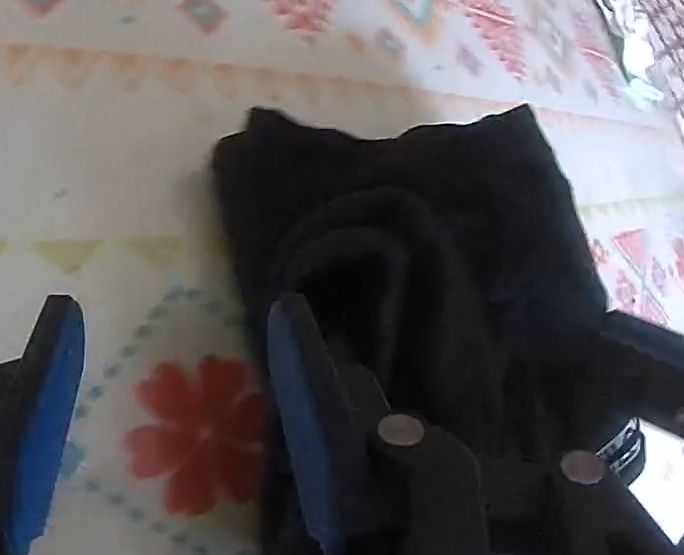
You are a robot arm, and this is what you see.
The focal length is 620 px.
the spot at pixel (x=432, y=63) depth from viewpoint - 33.3 cm
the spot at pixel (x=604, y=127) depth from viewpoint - 48.1 cm
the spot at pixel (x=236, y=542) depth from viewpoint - 18.8 cm
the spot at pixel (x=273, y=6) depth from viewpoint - 26.4 cm
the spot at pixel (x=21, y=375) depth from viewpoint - 8.7 cm
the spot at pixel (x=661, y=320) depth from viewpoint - 45.3 cm
